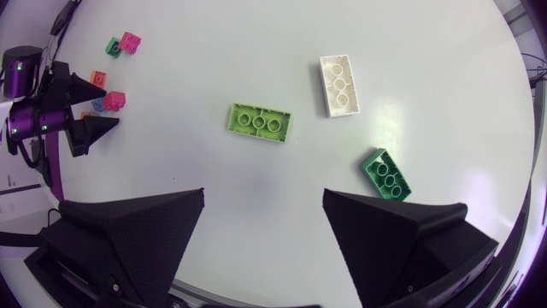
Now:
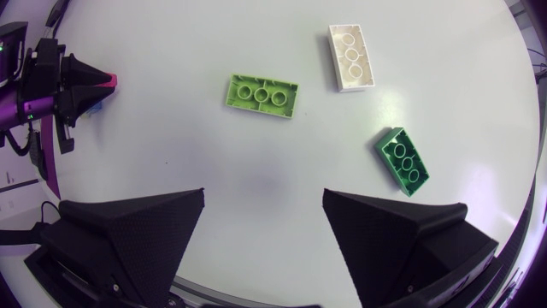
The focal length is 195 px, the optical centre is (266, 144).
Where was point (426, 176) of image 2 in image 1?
[409, 191]
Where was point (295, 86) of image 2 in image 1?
[288, 115]
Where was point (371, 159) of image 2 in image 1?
[356, 177]
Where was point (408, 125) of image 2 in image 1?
[394, 144]
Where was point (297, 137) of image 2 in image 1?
[290, 158]
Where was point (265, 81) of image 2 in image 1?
[262, 110]
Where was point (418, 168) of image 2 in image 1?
[400, 185]
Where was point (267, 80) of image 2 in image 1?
[264, 109]
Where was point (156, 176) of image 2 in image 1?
[163, 190]
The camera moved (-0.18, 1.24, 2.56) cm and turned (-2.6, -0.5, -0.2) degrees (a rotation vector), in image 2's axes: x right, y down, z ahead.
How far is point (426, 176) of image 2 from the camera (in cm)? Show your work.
In image 1: (409, 191)
Lens distortion: too large to triangulate
Depth by eye ≈ 14.4 cm
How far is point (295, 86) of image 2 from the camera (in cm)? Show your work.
In image 1: (288, 115)
Lens distortion: small
Corrected for the turn = (288, 115) rotated by (2.6, 0.5, 0.2) degrees = (290, 106)
Disparity in y = 106 − 86 = 20 px
Pixels from centre = 106 − 144 = -38 px
Depth = (focal length × move down − pixels from centre × move ahead) / disparity = (195 × 1.24 − (-38) × 2.56) / 20 = (241.8 − (-97.28)) / 20 = 339.08 / 20 = 17.0 cm
